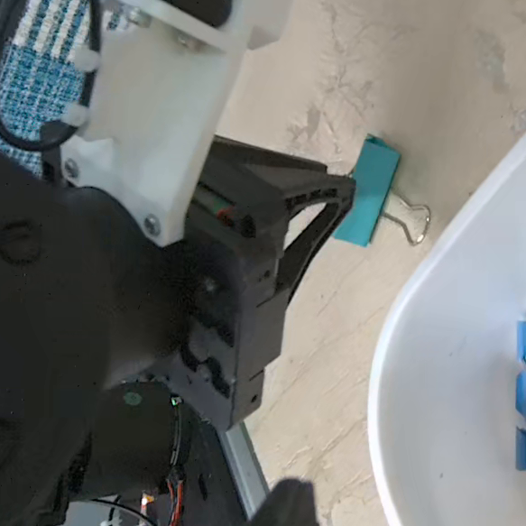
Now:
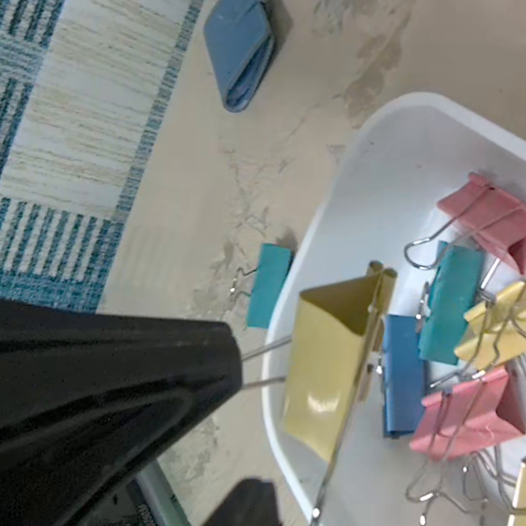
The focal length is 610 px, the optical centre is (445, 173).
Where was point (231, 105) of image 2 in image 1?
out of view
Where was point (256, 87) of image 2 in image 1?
out of view
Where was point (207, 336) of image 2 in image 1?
moved
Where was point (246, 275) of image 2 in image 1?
[337, 165]
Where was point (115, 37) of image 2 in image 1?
out of view
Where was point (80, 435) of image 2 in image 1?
moved
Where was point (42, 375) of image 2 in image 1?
moved
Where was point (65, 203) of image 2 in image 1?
out of view
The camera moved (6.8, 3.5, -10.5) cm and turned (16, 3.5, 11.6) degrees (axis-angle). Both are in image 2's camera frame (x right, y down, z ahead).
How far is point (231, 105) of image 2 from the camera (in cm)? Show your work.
Match in image 1: out of view, so can't triangulate
Estimated depth ≈ 50.4 cm
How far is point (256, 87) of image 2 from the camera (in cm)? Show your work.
Match in image 1: out of view, so can't triangulate
Estimated depth ≈ 50.3 cm
